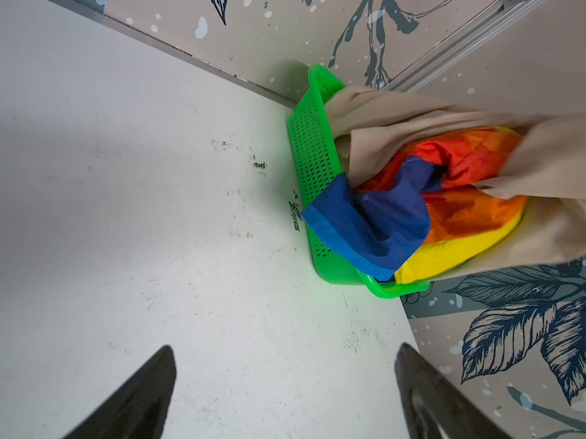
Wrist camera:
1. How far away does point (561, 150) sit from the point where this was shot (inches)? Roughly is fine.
9
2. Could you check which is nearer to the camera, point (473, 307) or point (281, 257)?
point (281, 257)
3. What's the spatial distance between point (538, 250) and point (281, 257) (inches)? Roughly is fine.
11
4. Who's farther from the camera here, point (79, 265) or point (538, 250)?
point (538, 250)
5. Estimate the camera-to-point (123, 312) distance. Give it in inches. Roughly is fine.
8
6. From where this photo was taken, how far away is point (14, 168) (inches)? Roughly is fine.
7
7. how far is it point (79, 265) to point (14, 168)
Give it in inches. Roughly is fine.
3
